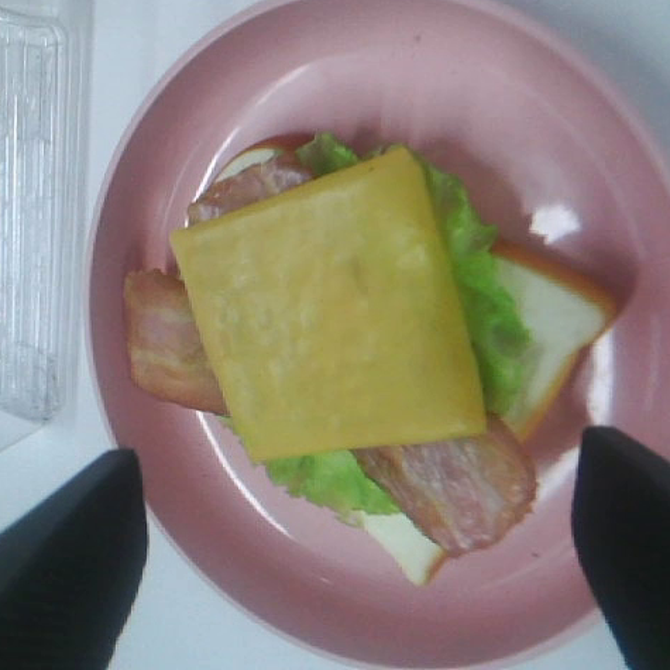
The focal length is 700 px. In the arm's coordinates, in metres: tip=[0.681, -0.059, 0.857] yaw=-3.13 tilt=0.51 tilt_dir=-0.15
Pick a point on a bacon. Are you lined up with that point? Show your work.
Bacon: pixel (463, 490)
Where the gripper would land: (488, 345)
Gap right in the picture: about -0.001 m
Gap up in the picture: about -0.041 m
Picture right, in the arm's axes = (cos(yaw), sin(yaw)) = (cos(-3.13), sin(-3.13)) = (-1.000, -0.012)
Picture up, in the arm's axes = (-sin(yaw), cos(yaw)) = (0.012, -1.000)
Move = gap right * picture right + gap up * picture up = -0.001 * (-1.000, -0.012) + (-0.041) * (0.012, -1.000) = (0.001, 0.041) m
New position = tip + move = (0.681, -0.059) + (0.001, 0.041) = (0.682, -0.018) m
Length of the move = sqrt(0.001^2 + 0.041^2) = 0.041 m
Lined up (within 0.02 m)? 0.041 >= 0.02, so no
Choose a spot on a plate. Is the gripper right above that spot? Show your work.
Plate: pixel (450, 76)
Where the gripper would land: (488, 345)
Gap right in the picture: about -0.024 m
Gap up in the picture: about 0.070 m
Picture right, in the arm's axes = (cos(yaw), sin(yaw)) = (cos(-3.13), sin(-3.13)) = (-1.000, -0.012)
Picture up, in the arm's axes = (-sin(yaw), cos(yaw)) = (0.012, -1.000)
Move = gap right * picture right + gap up * picture up = -0.024 * (-1.000, -0.012) + 0.070 * (0.012, -1.000) = (0.025, -0.070) m
New position = tip + move = (0.681, -0.059) + (0.025, -0.070) = (0.706, -0.129) m
Length of the move = sqrt(0.025^2 + (-0.070)^2) = 0.074 m
Lined up (within 0.02 m)? 0.074 >= 0.02, so no
